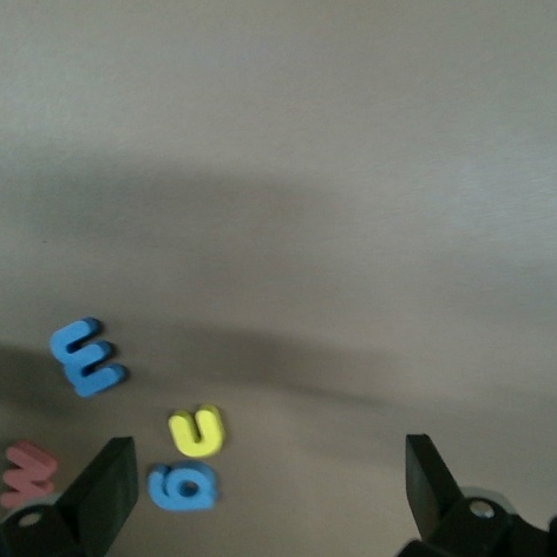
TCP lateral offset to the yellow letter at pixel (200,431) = Left 0.042 meters
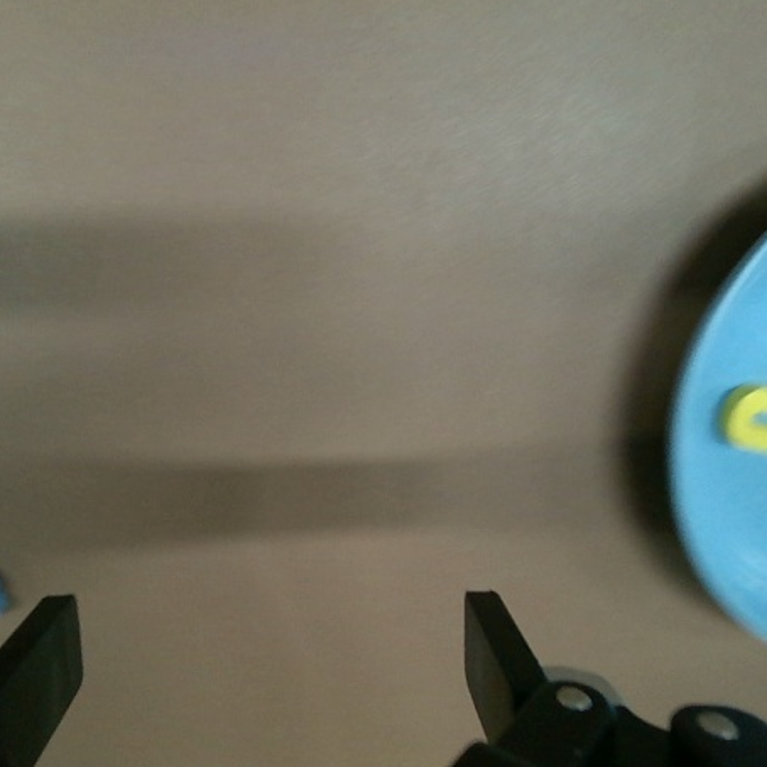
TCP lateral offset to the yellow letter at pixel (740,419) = Right 0.164 meters
